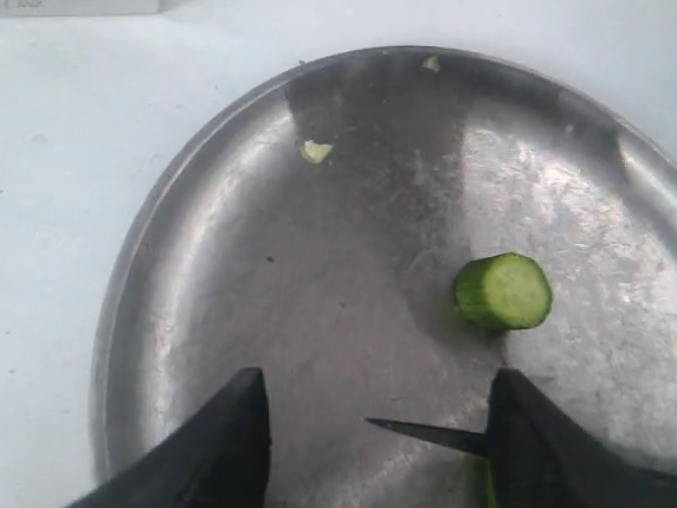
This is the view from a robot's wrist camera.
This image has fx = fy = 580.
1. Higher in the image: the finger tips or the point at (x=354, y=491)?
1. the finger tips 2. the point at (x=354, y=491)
1. the finger tips
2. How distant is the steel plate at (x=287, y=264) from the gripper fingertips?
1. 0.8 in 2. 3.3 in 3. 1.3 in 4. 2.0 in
2. 3.3 in
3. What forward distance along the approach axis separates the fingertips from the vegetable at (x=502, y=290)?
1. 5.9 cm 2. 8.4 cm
2. 8.4 cm
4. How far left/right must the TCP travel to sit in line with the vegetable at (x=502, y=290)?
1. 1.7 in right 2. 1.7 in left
1. 1.7 in right
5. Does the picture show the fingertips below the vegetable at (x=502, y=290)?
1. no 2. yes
2. yes
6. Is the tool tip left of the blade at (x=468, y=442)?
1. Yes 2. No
1. Yes
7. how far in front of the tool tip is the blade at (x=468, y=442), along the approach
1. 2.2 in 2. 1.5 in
1. 2.2 in
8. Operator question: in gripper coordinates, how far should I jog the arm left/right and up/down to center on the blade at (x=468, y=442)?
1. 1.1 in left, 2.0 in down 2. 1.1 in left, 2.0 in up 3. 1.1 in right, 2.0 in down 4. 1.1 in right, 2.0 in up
3. 1.1 in right, 2.0 in down
